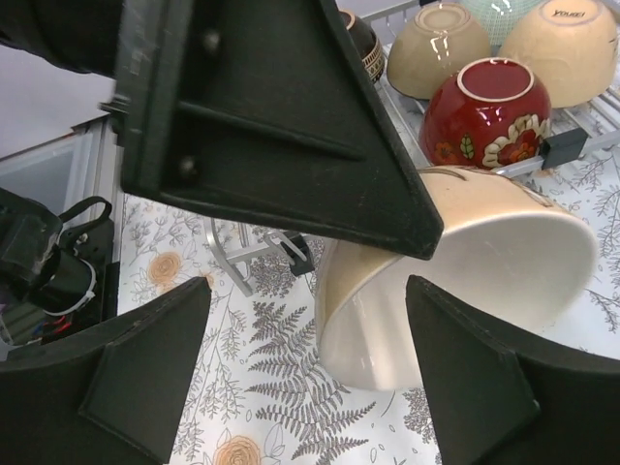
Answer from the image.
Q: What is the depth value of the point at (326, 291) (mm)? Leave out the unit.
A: 136
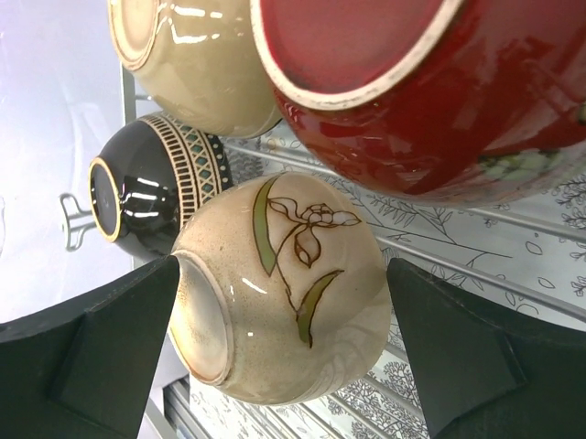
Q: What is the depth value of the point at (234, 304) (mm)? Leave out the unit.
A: 127
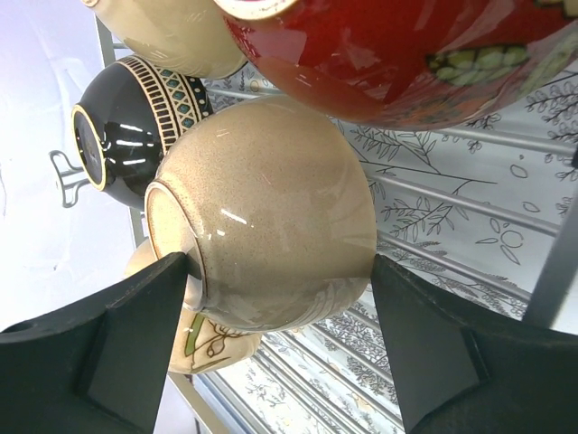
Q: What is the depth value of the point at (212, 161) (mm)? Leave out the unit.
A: 128
